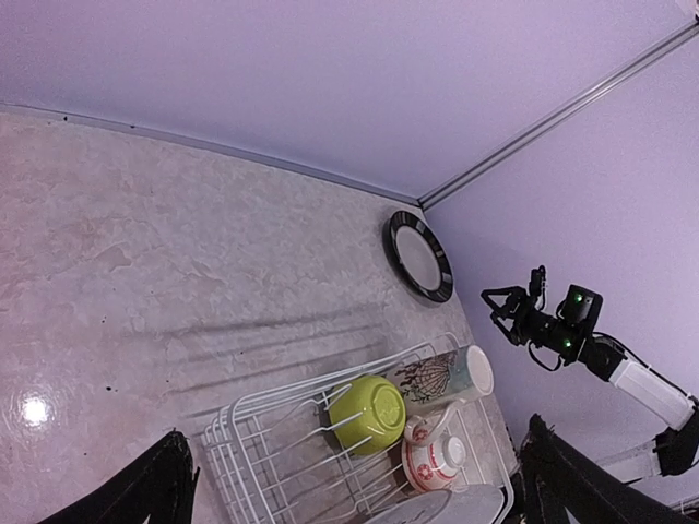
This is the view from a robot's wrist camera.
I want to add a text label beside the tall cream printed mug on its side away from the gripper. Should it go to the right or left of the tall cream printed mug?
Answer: Right.
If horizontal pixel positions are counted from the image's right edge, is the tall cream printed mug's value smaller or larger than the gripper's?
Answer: Smaller.
